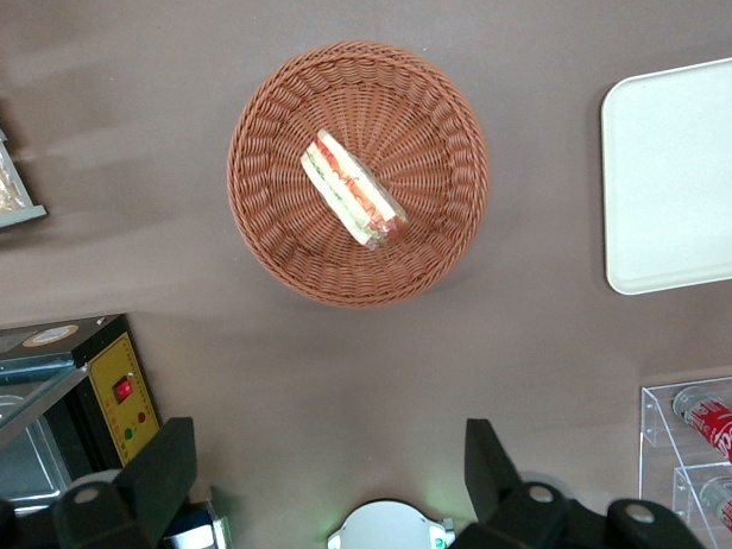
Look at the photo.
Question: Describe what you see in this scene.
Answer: A round brown wicker basket holding a wrapped sandwich sits on a plain grey-brown surface. A white tray is to the right, with a clear rack of red-labelled drinks below it, and a black and yellow appliance is at the lower left. Black gripper parts show along the bottom edge.

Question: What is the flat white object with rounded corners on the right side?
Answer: It looks like a white tray.

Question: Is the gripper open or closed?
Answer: The gripper is open, with its two black fingers spread apart.

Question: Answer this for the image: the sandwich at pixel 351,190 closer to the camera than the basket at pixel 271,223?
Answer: yes

